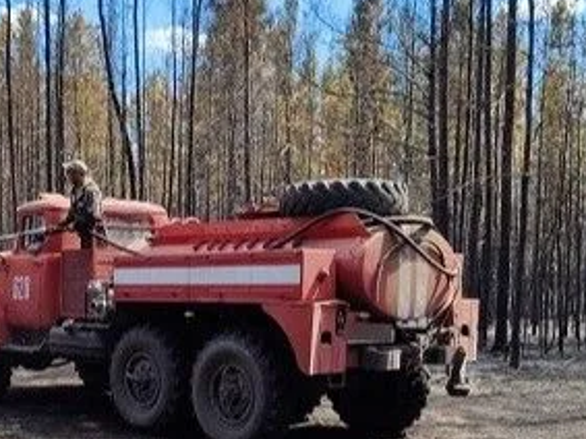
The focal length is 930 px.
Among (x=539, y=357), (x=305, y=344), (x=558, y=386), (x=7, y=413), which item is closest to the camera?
(x=305, y=344)

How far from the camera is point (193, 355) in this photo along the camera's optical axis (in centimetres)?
831

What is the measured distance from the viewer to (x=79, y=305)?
9377mm

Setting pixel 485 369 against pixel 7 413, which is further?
pixel 485 369

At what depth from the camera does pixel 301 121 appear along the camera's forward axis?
39.0 m

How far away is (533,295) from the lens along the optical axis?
28172 mm

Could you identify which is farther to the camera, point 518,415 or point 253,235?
point 518,415

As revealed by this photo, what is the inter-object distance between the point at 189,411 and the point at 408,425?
2009mm

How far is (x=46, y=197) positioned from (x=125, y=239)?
1.03 metres

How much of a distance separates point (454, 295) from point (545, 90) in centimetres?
2708

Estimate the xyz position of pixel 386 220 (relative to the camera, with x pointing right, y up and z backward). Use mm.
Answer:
(706, -25, -7562)

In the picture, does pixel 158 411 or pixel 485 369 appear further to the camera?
pixel 485 369

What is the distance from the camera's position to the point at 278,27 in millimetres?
39120

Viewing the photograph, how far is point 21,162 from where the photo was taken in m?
35.7

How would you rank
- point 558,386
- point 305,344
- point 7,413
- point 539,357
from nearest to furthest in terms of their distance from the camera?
point 305,344
point 7,413
point 558,386
point 539,357

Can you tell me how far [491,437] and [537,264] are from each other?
54.4 feet

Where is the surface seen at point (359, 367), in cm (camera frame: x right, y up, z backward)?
(51, -117, -744)

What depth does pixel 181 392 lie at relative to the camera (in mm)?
8159

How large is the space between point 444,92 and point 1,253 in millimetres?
10795

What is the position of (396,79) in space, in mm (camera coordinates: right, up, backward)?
(2524, 3469, -25162)

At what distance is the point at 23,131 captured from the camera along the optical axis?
3962 centimetres

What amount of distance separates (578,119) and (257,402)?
26933mm

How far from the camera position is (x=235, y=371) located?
25.3 ft
